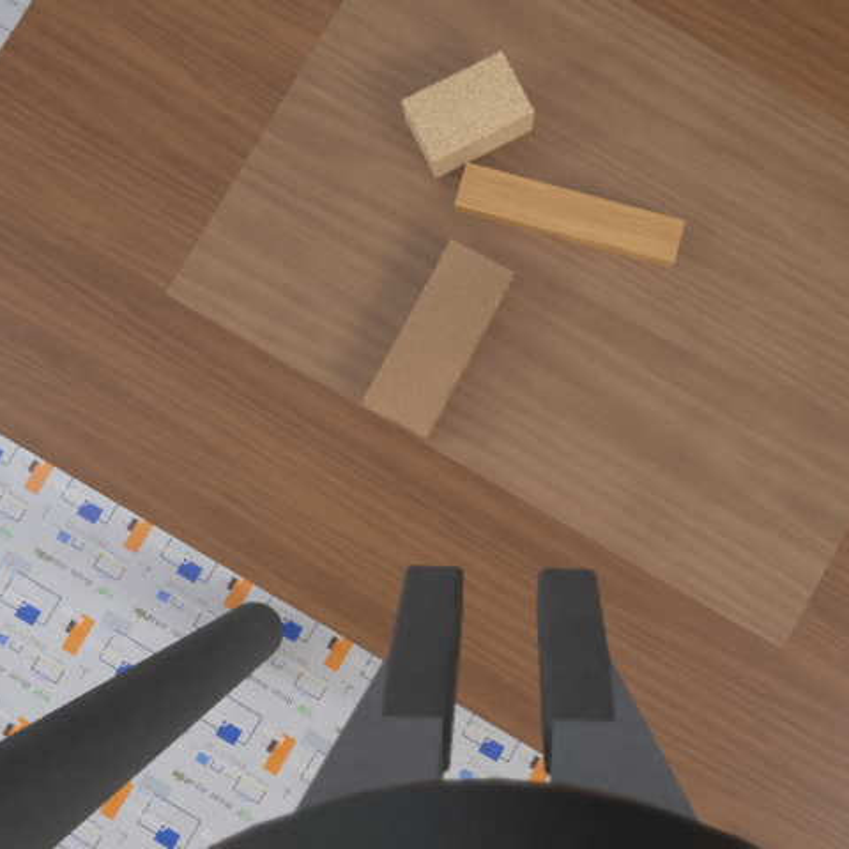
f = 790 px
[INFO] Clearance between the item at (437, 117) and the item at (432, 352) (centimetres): 4
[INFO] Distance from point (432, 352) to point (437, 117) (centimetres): 12
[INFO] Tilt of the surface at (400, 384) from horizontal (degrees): 0
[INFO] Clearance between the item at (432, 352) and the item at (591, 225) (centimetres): 2
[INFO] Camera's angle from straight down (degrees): 5
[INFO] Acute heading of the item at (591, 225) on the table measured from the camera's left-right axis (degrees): 15
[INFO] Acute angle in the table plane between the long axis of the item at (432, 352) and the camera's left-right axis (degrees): 62
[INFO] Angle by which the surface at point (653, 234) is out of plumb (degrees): 90
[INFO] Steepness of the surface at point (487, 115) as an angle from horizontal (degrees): 0
